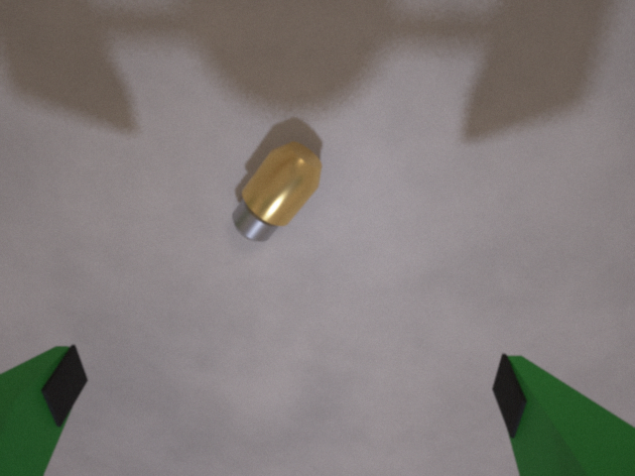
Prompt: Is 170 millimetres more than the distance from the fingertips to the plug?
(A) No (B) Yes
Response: (B)

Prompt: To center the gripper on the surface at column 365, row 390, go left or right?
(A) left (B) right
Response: (B)

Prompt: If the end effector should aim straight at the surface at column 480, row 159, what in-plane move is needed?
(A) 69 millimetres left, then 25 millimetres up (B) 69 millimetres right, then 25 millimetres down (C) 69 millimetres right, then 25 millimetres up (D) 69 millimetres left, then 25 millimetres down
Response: (C)

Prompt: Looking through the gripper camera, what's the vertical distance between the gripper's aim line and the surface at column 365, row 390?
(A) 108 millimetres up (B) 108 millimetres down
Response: (B)

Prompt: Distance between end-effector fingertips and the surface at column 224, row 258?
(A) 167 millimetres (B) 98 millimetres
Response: (B)

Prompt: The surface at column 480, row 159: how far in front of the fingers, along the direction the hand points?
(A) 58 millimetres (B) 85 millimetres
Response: (B)

